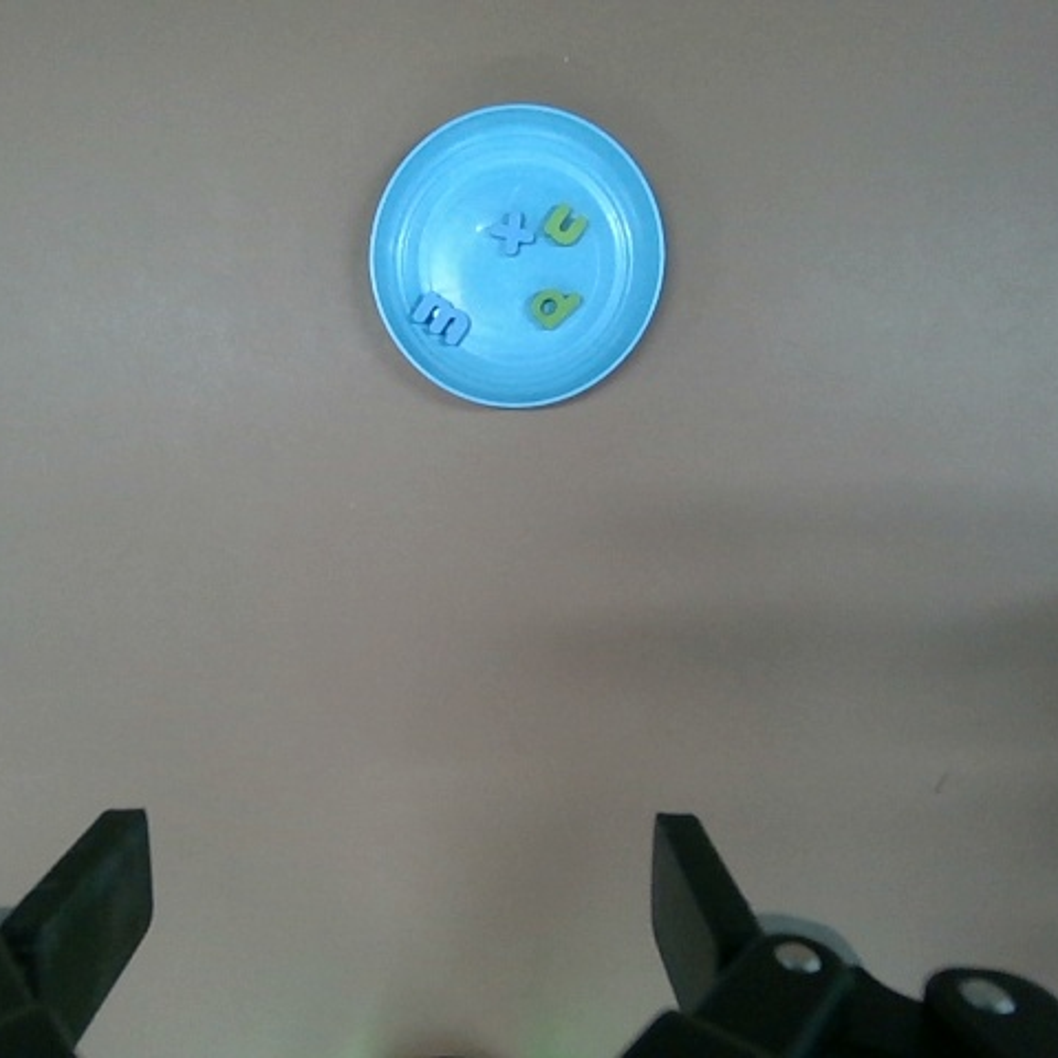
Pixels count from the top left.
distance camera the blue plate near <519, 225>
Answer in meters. Approximately 0.592 meters
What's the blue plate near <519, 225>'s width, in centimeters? Approximately 19.9 centimeters
